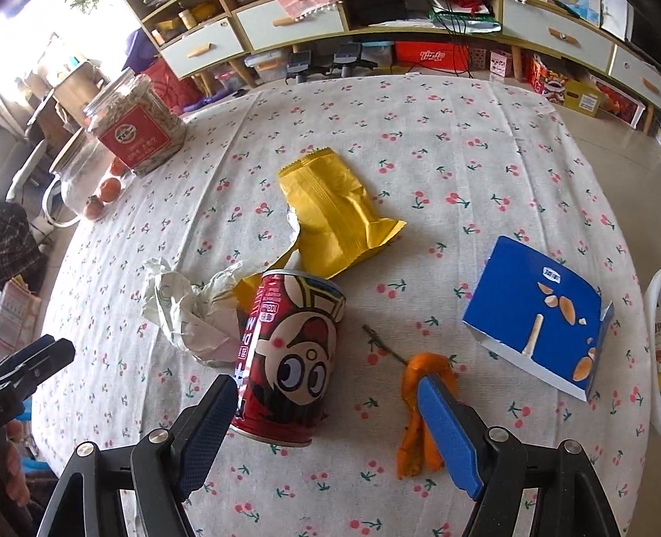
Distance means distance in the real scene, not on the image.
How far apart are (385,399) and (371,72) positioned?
1.13m

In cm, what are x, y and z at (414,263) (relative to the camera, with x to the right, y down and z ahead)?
(5.5, -0.4, 18.3)

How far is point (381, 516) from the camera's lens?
0.377 feet

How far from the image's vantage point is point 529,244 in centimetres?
16.8

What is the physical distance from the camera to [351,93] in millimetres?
293

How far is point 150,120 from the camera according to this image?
0.28 m

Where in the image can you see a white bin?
[654,293]

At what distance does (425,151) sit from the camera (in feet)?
0.74

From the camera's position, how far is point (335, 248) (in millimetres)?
188

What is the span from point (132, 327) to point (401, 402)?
238 mm

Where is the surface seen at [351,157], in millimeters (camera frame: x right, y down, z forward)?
(19, -100, 241)

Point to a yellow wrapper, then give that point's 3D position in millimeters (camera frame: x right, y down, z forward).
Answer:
(336,210), at (4, -41, 197)

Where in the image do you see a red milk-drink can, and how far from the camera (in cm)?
(290, 357), 12.6 cm

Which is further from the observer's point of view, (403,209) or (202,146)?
(202,146)

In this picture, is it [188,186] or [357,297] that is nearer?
[357,297]

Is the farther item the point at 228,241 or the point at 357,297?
the point at 228,241

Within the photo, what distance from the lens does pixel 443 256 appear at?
0.18 m

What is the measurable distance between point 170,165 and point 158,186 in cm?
3.6

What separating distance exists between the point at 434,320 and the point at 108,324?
0.30 metres

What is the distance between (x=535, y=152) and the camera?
201 millimetres

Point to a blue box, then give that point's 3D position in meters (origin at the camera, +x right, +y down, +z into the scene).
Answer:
(534, 311), at (0.117, 0.021, 0.131)
